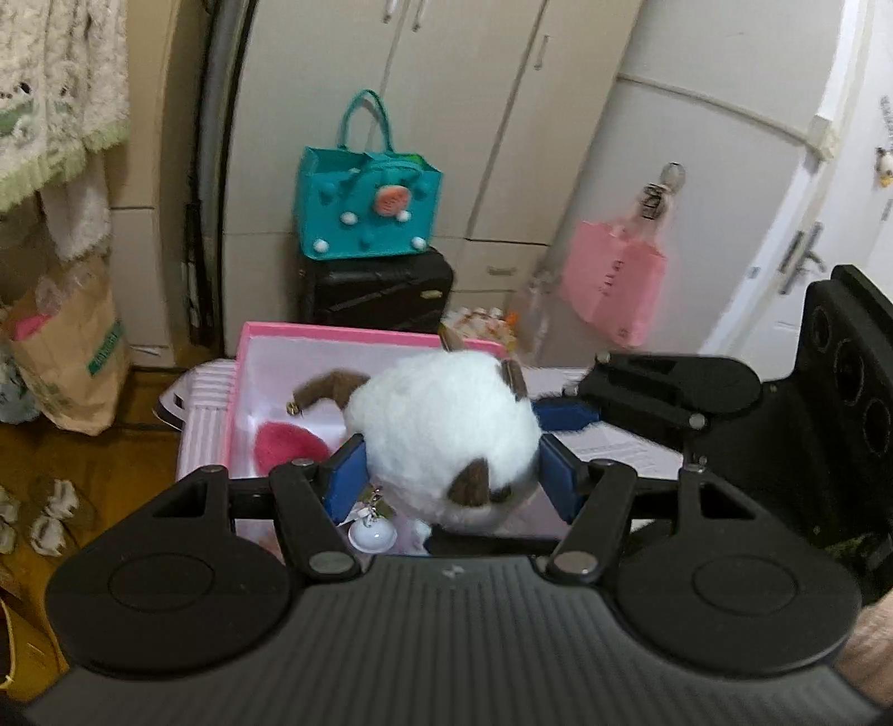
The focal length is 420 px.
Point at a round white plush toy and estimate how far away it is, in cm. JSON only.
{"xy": [446, 430], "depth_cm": 13.0}
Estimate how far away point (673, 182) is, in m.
0.937
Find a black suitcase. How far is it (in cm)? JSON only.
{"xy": [379, 291], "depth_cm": 89.7}
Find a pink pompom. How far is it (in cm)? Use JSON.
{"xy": [287, 443], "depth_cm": 28.9}
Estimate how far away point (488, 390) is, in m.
0.138
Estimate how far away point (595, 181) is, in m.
1.190
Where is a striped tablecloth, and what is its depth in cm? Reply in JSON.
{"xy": [198, 413], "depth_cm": 32.3}
